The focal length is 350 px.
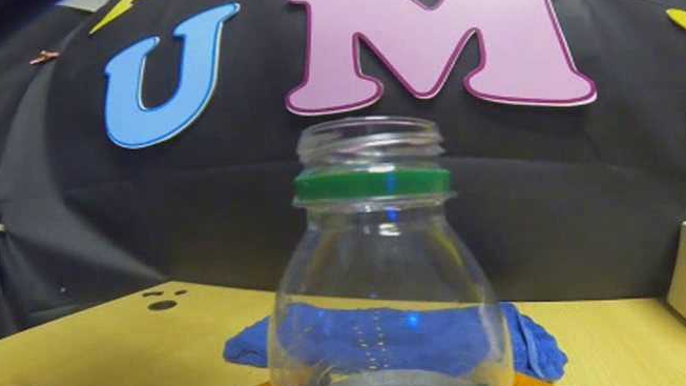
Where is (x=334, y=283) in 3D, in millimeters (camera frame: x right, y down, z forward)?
(-2, 25, 80)

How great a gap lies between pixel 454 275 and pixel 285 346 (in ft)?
0.17

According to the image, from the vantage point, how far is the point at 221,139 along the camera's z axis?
0.46 meters

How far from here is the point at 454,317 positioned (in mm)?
73

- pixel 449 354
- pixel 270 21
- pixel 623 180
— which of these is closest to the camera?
pixel 449 354

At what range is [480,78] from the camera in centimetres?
34.8

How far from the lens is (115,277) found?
1.913 ft

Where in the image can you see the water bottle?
[391,303]

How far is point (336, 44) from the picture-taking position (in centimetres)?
39.1

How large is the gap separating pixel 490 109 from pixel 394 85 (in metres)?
0.12

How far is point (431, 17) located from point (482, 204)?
27.7 centimetres

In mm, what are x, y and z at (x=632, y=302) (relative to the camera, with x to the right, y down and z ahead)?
(405, 157, 313)

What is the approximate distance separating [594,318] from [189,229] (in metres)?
0.63

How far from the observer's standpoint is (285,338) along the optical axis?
0.272 ft

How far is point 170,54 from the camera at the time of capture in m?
0.46

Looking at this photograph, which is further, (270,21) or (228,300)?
(228,300)

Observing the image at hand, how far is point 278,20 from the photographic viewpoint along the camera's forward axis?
407 mm

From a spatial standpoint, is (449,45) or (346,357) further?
(449,45)
